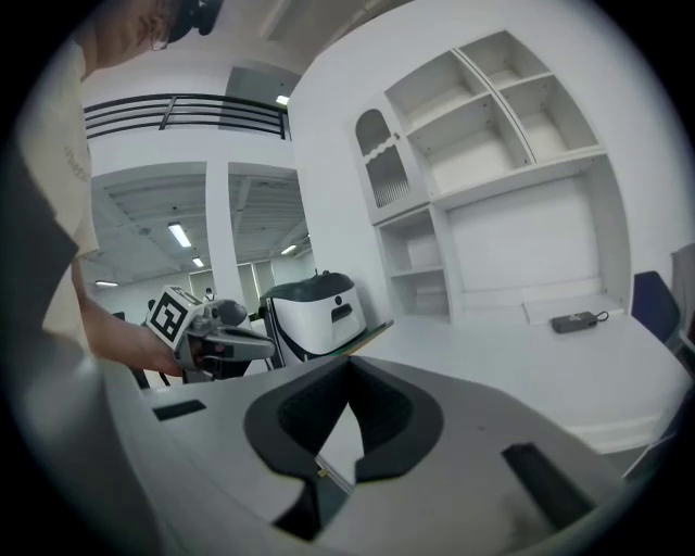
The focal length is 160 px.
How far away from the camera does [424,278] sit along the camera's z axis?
2.932 ft

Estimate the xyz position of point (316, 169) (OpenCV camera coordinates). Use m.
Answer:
(-0.318, -1.013, 1.448)

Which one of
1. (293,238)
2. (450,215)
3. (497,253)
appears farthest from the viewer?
(293,238)

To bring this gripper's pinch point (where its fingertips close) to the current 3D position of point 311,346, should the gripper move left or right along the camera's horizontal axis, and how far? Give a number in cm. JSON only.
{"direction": "left", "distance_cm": 19.4}

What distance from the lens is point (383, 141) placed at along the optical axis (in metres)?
0.632

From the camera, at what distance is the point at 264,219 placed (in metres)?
3.369

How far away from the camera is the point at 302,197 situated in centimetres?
173.4

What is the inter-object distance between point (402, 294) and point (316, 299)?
1.505 ft

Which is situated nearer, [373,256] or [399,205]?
[399,205]

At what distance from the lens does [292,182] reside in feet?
7.694

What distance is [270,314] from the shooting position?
962 mm

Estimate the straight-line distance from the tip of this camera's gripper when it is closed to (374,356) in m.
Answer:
0.510

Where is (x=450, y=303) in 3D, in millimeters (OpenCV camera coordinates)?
(404, 125, 585)

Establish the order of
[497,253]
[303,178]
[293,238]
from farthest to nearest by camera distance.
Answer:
[293,238]
[303,178]
[497,253]

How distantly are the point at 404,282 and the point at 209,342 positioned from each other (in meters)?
0.850

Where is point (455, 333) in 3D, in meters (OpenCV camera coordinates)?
(0.400, 0.231, 0.527)

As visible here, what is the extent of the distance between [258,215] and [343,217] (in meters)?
2.682

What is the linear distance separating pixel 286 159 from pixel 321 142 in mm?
615

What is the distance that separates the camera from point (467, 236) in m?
0.686

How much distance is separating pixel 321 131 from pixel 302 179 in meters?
0.564

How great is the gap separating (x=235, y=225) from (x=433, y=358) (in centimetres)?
372.8

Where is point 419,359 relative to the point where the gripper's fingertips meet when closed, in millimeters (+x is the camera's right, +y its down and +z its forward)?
(228, 221, 344)

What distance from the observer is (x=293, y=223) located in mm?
4045

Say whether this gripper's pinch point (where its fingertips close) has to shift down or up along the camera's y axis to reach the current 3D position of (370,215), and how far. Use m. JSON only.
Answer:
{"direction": "up", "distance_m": 0.333}

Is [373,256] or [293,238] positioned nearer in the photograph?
[373,256]

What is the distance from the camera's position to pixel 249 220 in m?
3.159

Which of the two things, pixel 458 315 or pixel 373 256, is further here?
pixel 373 256
